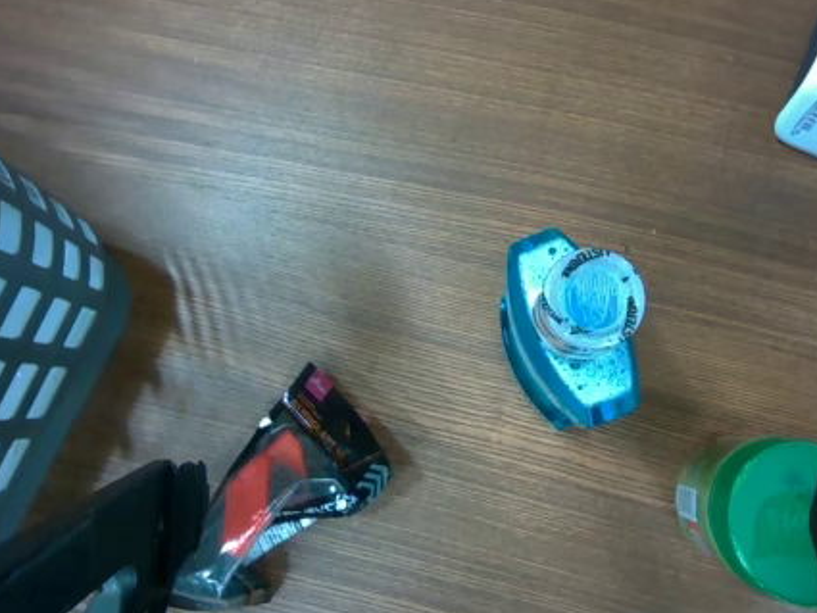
If you reflected this image in a mirror held along its side edge, would the reflection show the green-lidded jar located at (x=746, y=485) to the right or left of the blue bottle located at (x=575, y=294)? left
If a push sent the blue bottle located at (x=575, y=294) sliding away from the green-lidded jar located at (x=746, y=485), which direction would it head from the camera's viewpoint, right or left? left
With a gradient filter shading the upper part of the frame, which of the blue bottle located at (x=575, y=294) or the green-lidded jar located at (x=746, y=485) receives heavier shading? the blue bottle
If a loop walks image rows from top to bottom, which of the blue bottle located at (x=575, y=294) or the green-lidded jar located at (x=746, y=485) does it hit first? the blue bottle
